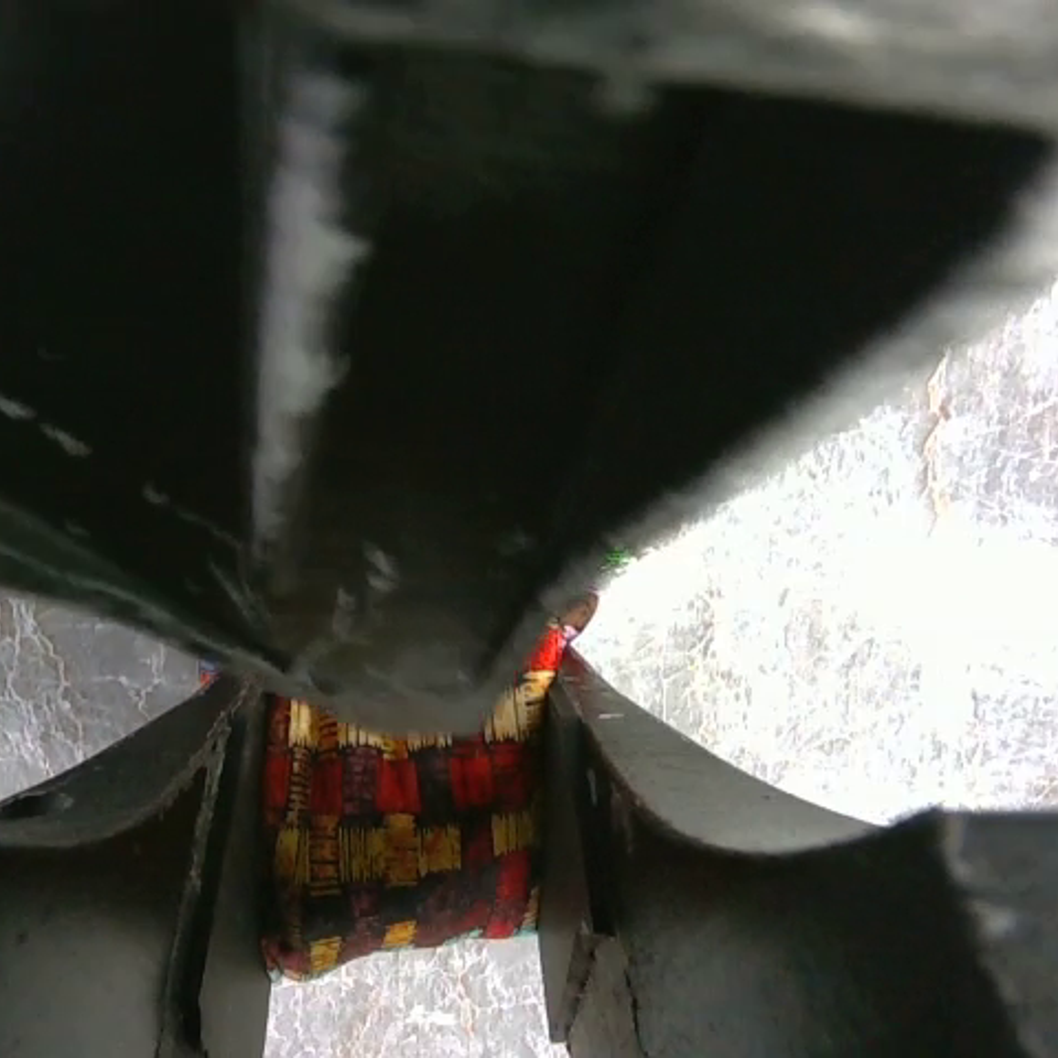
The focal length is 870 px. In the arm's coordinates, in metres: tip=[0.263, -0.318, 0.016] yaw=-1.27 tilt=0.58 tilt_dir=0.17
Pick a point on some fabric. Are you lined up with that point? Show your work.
Fabric: at (404, 838)
Where the gripper would land: (411, 640)
Gap right in the image ≈ -0.004 m
Gap up in the image ≈ -0.006 m
Image right, in the arm's axes = (cos(yaw), sin(yaw)) = (cos(-1.27), sin(-1.27)) = (0.296, -0.955)
Image up, in the arm's axes = (-sin(yaw), cos(yaw)) = (0.955, 0.296)
Move = gap right × image right + gap up × image up = -0.004 × (0.296, -0.955) + (-0.006) × (0.955, 0.296) = (-0.007, 0.002) m
Target = tip + move = (0.263, -0.318) + (-0.007, 0.002) = (0.256, -0.316) m
Distance to move = √((-0.007)² + 0.002²) = 0.007 m
Lined up (within 0.02 m)? 0.007 < 0.02, so yes
